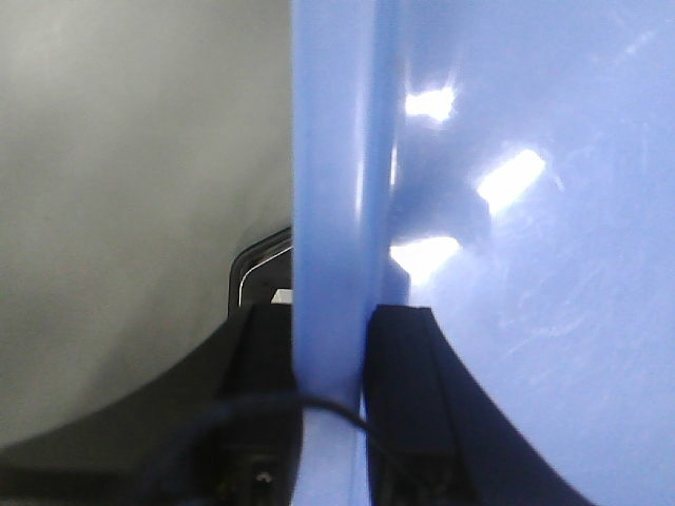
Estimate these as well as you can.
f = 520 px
Q1. depth from camera for the spot at pixel (457, 363)
A1. Close to 9.0cm.

Q2. How far is the spot at pixel (473, 95) located from the spot at pixel (344, 436)?
A2. About 9.3cm, straight-line.

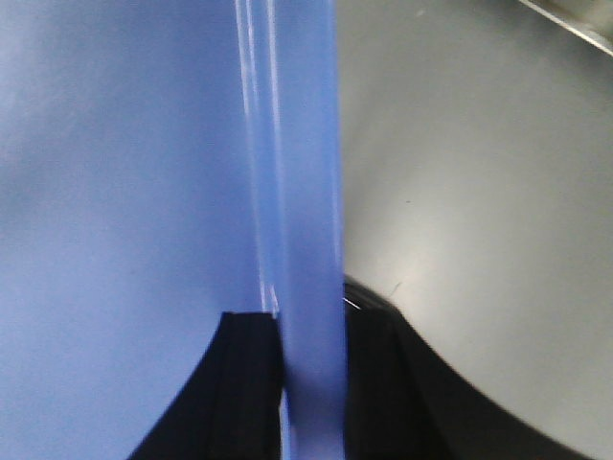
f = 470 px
Q3. depth from camera for the spot at pixel (220, 371)
A3. Close to 8.8cm.

Q4. How far is the spot at pixel (220, 371) located from the spot at pixel (42, 78)?
A4. About 10.1cm, straight-line.

